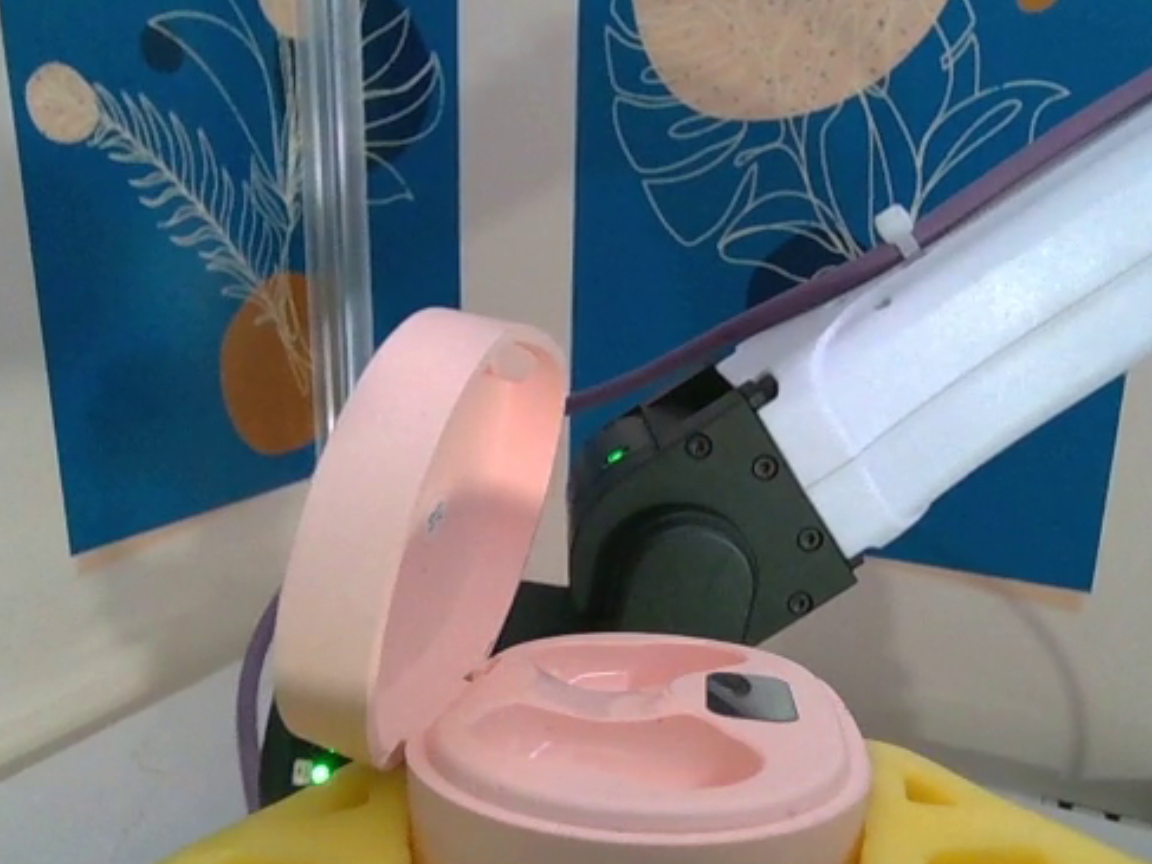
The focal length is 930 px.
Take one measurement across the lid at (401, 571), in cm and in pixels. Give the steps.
Actual span ≈ 3.8 cm
Opposite edges: (342, 751), (486, 318)
Apparent span = sqrt((486 - 342)^2 + (751 - 318)^2) = 456 px
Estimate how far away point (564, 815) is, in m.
0.06
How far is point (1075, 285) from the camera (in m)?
0.23
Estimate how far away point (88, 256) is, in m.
0.65
